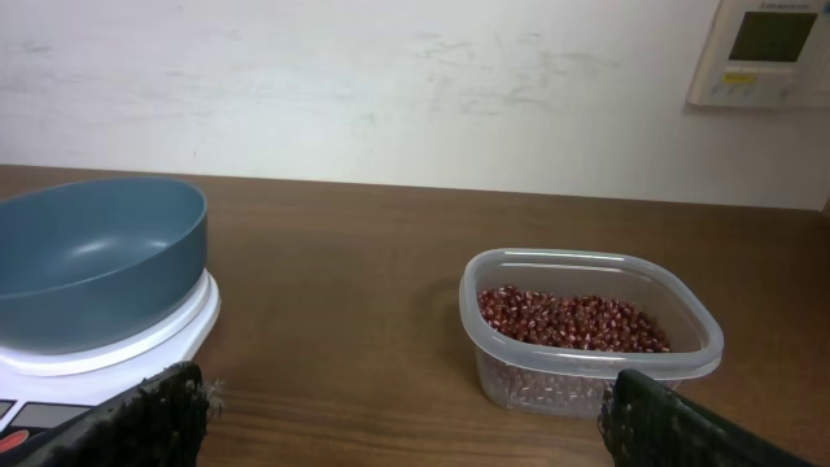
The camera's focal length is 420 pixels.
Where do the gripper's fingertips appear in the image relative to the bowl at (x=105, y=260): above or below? In the image, the gripper's fingertips are below the bowl at (x=105, y=260).
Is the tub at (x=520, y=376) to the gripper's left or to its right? Right, as far as I can tell.
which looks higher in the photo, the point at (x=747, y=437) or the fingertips The fingertips are higher in the photo.
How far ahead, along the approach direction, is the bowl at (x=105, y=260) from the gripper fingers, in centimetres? 24.4 centimetres in the pointing direction.
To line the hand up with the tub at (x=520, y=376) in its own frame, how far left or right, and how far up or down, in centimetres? The in-plane displacement from the gripper axis to the tub at (x=520, y=376) amounts to 6.7 centimetres right and 11.9 centimetres down.
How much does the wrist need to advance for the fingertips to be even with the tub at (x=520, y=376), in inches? Around 5.1 inches to go.
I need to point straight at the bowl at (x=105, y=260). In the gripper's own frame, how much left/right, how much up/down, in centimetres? It's 26.5 centimetres left and 9.9 centimetres down in the gripper's frame.
